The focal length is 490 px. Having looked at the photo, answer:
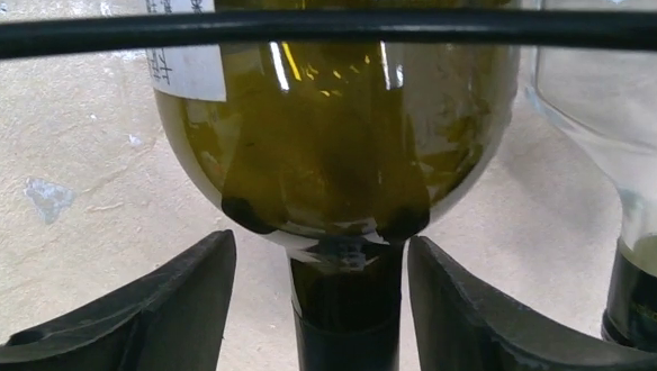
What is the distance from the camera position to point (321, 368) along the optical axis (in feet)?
0.404

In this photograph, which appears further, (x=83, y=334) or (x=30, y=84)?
(x=30, y=84)

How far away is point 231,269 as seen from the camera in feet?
0.471

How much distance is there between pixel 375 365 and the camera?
0.122 metres

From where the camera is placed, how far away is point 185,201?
178 millimetres

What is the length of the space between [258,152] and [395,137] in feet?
0.072

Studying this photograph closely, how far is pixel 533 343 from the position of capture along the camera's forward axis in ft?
0.228

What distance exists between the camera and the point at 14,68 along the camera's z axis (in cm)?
15.7

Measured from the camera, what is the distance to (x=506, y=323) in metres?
0.081

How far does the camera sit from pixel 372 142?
0.076 meters

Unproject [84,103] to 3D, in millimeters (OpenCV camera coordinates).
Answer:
(-81, -27, 162)

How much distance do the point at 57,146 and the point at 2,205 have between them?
0.034m

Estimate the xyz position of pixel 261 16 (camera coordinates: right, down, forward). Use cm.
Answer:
(-0.7, -1.7, 4.9)

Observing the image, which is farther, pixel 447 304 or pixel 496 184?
pixel 496 184

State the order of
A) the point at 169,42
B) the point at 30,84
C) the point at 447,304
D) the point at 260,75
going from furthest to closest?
the point at 30,84 > the point at 447,304 > the point at 260,75 > the point at 169,42

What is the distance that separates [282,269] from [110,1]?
110mm

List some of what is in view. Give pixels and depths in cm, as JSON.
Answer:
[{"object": "wine bottle", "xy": [334, 116], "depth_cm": 7.3}]

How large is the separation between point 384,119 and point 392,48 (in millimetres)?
11
